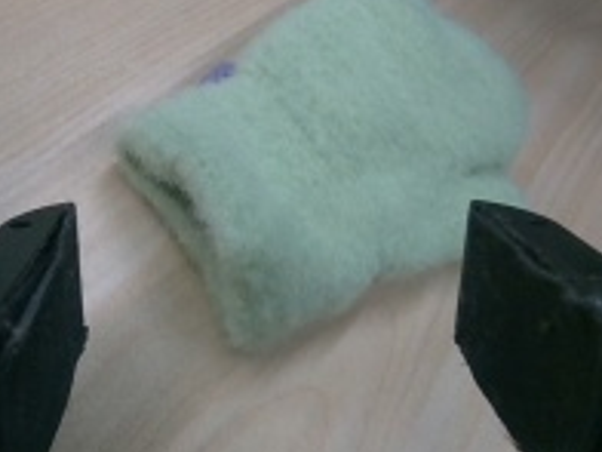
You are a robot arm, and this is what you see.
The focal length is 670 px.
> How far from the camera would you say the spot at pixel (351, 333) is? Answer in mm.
159 millimetres
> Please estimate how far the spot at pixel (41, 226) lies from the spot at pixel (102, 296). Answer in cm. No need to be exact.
5 centimetres
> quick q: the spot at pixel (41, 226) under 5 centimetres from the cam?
nope
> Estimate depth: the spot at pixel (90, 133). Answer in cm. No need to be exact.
15 centimetres
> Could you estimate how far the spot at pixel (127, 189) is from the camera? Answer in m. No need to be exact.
0.15 metres
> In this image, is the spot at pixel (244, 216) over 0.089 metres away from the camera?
yep
